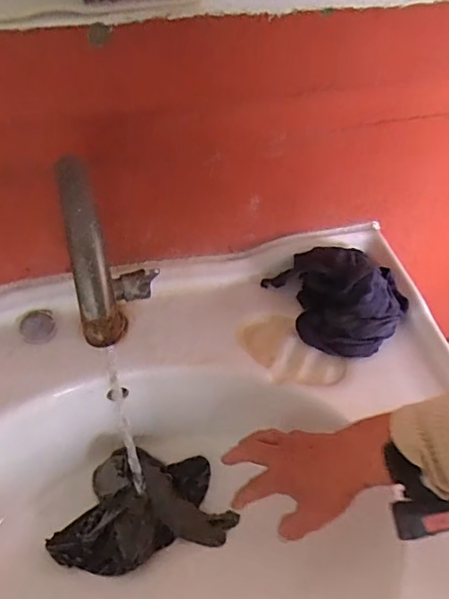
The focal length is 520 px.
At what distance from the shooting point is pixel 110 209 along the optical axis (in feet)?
1.730

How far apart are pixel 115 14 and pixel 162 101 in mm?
93

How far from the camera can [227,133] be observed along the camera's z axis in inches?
19.34

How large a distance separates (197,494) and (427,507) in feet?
0.881

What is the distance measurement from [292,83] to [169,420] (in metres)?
0.381

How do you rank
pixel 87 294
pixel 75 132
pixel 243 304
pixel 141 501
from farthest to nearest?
pixel 243 304, pixel 141 501, pixel 75 132, pixel 87 294

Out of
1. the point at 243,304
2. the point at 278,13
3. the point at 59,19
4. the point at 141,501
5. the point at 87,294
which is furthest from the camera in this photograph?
the point at 243,304

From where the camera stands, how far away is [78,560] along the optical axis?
519mm

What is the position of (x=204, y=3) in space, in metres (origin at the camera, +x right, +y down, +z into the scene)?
(-0.014, -0.208, 0.372)

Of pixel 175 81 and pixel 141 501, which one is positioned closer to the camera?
pixel 175 81

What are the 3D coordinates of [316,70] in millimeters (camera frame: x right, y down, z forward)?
(75, -186, 426)

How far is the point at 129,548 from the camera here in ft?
1.718

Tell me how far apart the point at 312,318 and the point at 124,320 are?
8.07 inches

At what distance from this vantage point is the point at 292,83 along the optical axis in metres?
0.440

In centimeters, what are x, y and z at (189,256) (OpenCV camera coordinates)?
(-4.0, -4.9, 60.4)

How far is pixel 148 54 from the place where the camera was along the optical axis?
388mm

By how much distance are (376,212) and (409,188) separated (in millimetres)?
48

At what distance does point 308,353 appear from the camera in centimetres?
56.8

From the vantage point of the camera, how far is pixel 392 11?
1.273ft

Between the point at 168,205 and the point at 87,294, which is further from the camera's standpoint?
the point at 168,205

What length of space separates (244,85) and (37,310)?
0.320m

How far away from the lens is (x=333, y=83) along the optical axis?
44.3 cm

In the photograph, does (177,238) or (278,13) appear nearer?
(278,13)
